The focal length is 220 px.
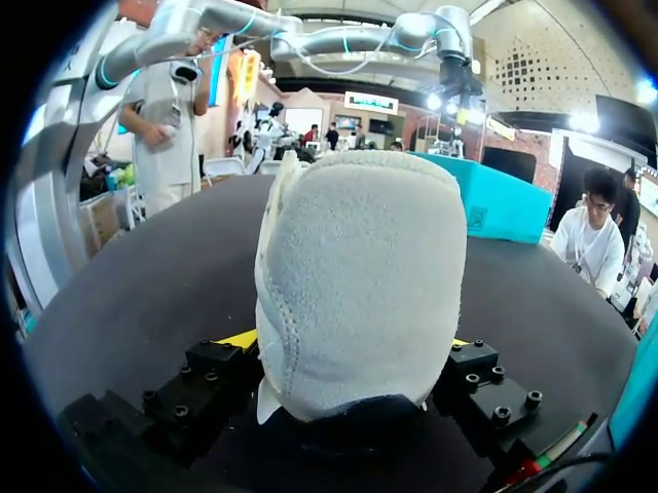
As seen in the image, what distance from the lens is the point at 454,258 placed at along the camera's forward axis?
2.31 inches

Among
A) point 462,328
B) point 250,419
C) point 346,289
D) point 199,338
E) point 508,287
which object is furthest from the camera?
point 508,287

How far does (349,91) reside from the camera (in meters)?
5.558

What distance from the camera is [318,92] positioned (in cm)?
560.7

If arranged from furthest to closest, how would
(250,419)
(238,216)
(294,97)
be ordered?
(294,97) → (238,216) → (250,419)

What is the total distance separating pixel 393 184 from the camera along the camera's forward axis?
55mm

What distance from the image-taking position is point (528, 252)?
1.108ft

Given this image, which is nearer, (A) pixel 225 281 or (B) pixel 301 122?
(A) pixel 225 281

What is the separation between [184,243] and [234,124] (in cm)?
469.2

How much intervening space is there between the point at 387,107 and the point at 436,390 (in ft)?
23.939

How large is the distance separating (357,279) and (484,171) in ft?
1.267

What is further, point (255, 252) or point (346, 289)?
point (255, 252)

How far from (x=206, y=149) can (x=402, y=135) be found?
5.305m

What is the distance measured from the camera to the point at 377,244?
54 mm

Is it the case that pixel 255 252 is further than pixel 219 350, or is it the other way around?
pixel 255 252

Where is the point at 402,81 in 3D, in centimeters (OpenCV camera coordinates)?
(186.0, -538.4, 505.1)

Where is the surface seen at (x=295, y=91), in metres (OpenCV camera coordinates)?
(-1.545, -5.211, 5.476)

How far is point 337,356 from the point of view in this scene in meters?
0.054

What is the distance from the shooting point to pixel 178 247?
0.780ft

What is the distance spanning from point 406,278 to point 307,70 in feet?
25.729

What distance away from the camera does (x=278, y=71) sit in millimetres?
4886

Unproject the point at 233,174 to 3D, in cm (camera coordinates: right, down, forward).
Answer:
(-100.1, -72.0, 171.0)

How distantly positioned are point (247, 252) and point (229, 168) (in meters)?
1.840
